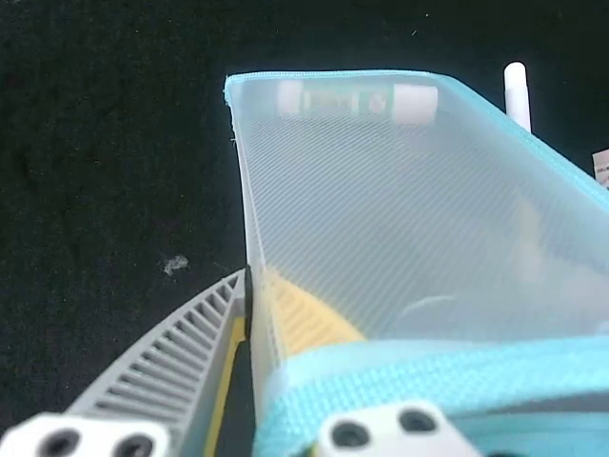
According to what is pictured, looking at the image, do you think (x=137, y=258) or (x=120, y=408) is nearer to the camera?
(x=120, y=408)

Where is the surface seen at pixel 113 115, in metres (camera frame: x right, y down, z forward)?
(-0.098, -0.058, 0.237)

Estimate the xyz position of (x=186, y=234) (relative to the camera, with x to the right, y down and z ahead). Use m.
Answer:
(-0.058, 0.006, 0.235)

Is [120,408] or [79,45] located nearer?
[120,408]

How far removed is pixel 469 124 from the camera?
226mm

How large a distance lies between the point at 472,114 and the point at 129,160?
184mm

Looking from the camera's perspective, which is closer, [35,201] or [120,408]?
[120,408]

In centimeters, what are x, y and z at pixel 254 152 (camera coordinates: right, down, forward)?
(-1.9, -3.5, 21.4)

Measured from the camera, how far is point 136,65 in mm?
236

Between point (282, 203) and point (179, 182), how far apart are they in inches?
2.86

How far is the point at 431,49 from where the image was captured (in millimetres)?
236

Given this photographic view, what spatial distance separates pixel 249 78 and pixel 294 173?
0.06 m

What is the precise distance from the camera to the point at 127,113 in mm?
237

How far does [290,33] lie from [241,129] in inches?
2.44

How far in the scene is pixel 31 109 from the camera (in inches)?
9.31

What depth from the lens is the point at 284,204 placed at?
193 millimetres

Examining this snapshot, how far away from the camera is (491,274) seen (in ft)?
0.57

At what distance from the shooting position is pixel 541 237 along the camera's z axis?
0.18m

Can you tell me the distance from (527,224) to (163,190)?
0.18 metres

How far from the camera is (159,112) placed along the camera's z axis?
236mm

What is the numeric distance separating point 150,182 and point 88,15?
0.317 ft
